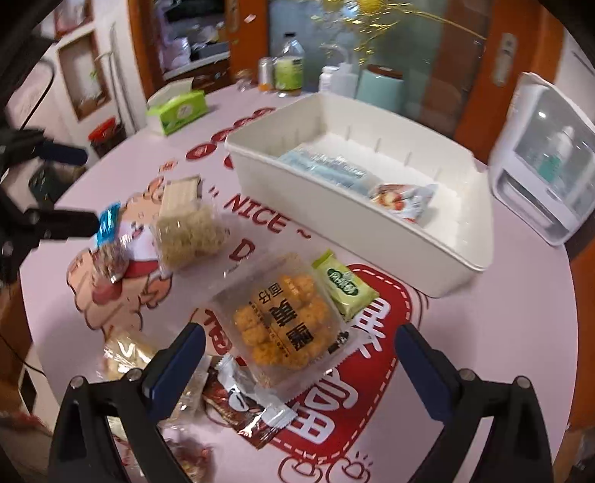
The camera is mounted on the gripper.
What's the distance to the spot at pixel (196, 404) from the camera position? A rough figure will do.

15 cm

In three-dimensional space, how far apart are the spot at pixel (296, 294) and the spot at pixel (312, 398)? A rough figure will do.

10 cm

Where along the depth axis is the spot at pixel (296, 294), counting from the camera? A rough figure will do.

18 cm

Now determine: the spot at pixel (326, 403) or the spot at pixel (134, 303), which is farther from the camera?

The spot at pixel (134, 303)

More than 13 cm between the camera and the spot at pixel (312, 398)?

Yes

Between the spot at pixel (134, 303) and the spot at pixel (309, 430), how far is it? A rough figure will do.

23 cm

